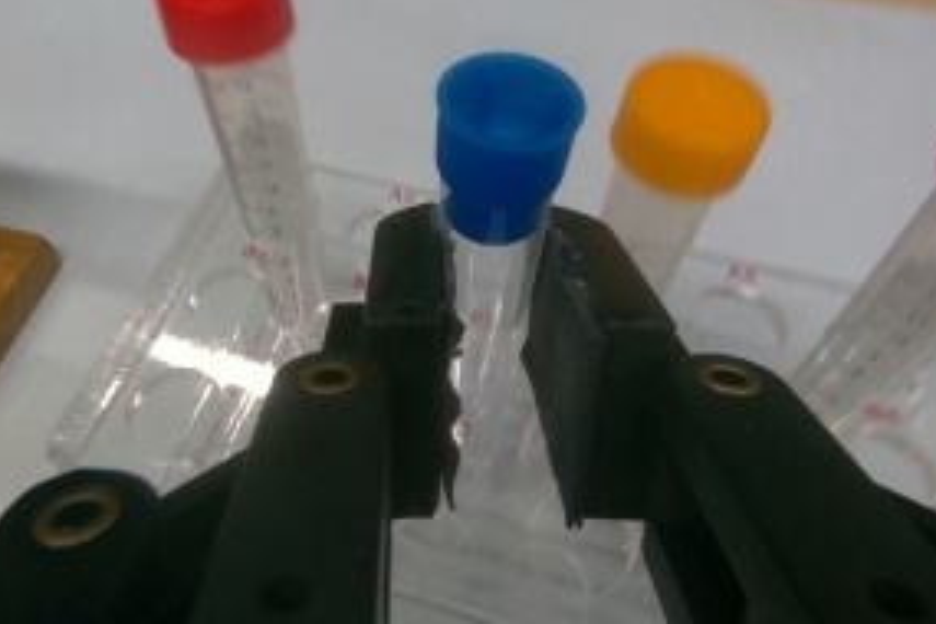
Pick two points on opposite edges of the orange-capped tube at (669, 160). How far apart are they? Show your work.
True size ≈ 1.9 cm
Endpoints: (611, 122), (720, 195)
Size in pixels = √((720 − 611)² + (195 − 122)²) = 131 px
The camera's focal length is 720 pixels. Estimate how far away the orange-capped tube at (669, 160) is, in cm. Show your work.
Distance from the camera = focal length × true size ÷ size in pixels = 720 × 1.9 ÷ 131 = 10.4 cm
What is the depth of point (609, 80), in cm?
28.8
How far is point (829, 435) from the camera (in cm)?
6.2
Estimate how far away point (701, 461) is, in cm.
6.1
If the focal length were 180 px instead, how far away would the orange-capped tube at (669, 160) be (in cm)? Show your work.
Distance from the camera = focal length × true size ÷ size in pixels = 180 × 1.9 ÷ 131 = 2.6 cm
